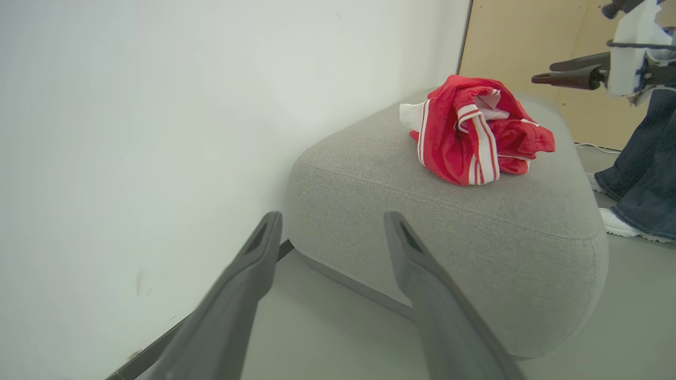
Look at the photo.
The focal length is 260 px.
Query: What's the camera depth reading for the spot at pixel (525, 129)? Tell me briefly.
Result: 34.4 cm.
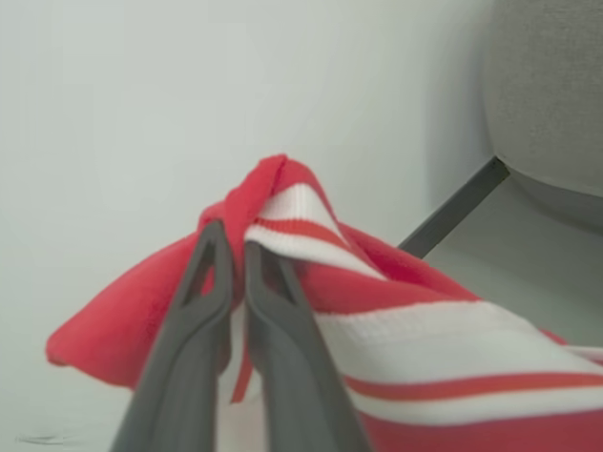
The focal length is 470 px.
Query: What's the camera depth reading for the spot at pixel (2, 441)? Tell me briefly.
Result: 39.2 cm.
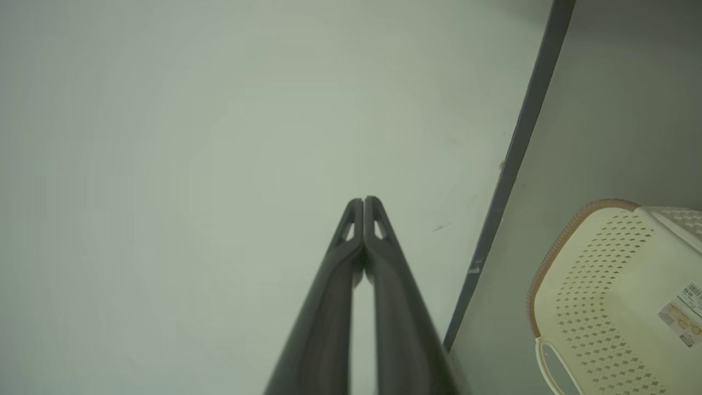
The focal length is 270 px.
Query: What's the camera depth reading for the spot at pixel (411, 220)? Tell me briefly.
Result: 73.3 cm.
